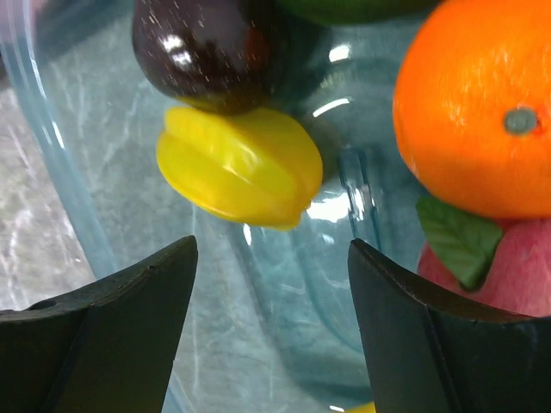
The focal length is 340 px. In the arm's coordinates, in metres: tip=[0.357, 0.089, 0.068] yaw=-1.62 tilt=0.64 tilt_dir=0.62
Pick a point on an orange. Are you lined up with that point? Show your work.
Orange: at (475, 75)
Going straight down, the gripper lands at: (315, 203)
Error right in the image ≈ 0.067 m
Error up in the image ≈ 0.071 m
Image right, in the arm's axes = (cos(yaw), sin(yaw)) = (cos(-1.62), sin(-1.62)) = (-0.049, -0.999)
Image up, in the arm's axes = (-sin(yaw), cos(yaw)) = (0.999, -0.049)
Move = error right × image right + error up × image up = 0.067 × (-0.049, -0.999) + 0.071 × (0.999, -0.049) = (0.068, -0.070) m
New position = tip + move = (0.357, 0.089) + (0.068, -0.070) = (0.425, 0.019) m
Length of the move = √(0.068² + (-0.070)²) = 0.098 m
Lined up (within 0.02 m)? 0.098 ≥ 0.02, so no
